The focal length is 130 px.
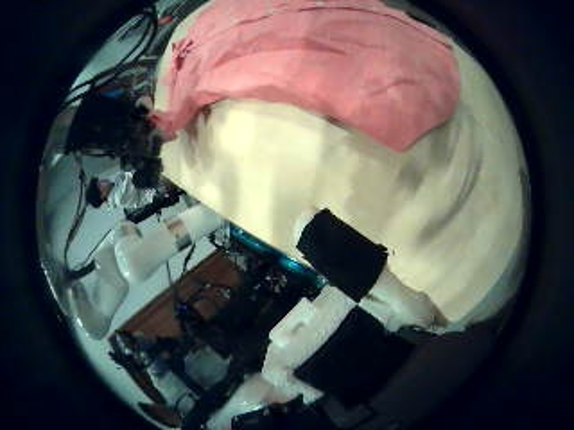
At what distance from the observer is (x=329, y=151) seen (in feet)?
0.48

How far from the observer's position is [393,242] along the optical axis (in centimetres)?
14.6

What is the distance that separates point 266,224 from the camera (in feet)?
0.82

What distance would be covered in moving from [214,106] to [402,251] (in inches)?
15.46

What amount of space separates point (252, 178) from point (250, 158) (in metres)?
0.03

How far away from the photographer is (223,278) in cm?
137.4

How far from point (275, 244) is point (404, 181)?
0.23m

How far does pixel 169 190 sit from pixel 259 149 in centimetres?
147.6

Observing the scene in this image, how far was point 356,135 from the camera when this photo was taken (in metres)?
0.12

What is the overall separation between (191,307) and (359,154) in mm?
384

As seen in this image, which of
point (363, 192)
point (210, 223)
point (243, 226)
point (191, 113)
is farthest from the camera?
point (210, 223)

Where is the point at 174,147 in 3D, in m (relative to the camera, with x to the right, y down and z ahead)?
(-0.331, -0.196, 0.319)

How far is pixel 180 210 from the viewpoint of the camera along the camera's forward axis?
1.84 metres

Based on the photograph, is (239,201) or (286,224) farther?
(239,201)

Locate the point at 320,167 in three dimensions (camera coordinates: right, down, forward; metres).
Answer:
(0.047, -0.055, 0.161)

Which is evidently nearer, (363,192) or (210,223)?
(363,192)

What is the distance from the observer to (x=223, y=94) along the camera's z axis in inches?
5.71

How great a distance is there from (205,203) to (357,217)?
0.36 metres

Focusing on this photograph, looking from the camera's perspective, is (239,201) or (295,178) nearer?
(295,178)

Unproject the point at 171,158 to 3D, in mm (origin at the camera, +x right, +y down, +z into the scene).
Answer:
(-378, -181, 356)

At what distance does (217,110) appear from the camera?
0.20 metres

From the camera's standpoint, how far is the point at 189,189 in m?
0.36

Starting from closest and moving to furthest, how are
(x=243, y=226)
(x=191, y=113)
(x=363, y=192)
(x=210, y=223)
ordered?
(x=363, y=192), (x=191, y=113), (x=243, y=226), (x=210, y=223)
